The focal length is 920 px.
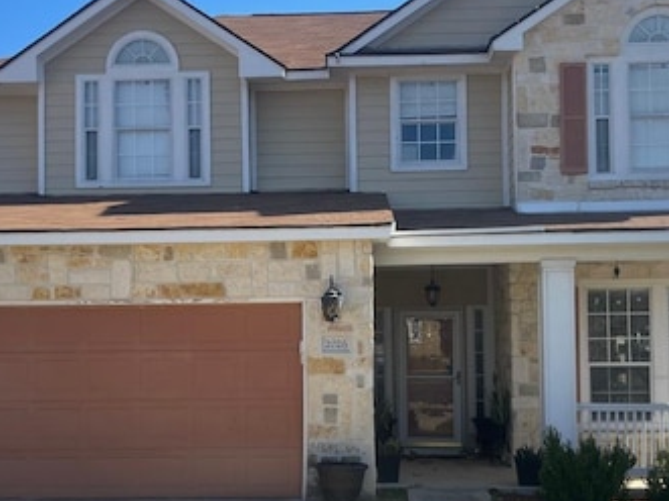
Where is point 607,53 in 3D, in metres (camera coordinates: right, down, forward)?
(3.76, -2.71, 12.92)

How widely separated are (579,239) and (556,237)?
0.88 ft

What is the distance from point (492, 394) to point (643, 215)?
4.02m

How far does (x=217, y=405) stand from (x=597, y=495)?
443cm

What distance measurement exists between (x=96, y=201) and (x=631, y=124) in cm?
763

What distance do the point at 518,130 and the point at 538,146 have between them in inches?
14.2

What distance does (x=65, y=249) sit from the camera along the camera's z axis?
10896mm

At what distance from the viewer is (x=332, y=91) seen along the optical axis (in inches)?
566

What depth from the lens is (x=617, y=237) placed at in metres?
11.0

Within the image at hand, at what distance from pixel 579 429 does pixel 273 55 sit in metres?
7.55

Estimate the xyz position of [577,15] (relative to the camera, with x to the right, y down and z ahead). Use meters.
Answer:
(3.35, -3.25, 12.97)

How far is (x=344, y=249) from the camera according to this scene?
10.8 metres

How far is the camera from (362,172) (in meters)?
13.7

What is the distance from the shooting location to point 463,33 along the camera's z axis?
46.4ft

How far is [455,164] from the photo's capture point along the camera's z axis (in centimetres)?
1367

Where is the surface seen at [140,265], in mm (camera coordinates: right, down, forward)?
(-2300, 182, 10832)

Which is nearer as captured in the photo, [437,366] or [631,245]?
[631,245]

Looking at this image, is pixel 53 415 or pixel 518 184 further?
pixel 518 184

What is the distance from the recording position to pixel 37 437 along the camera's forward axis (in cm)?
1083

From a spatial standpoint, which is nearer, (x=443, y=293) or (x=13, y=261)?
(x=13, y=261)

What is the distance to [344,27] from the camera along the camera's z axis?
54.7 feet
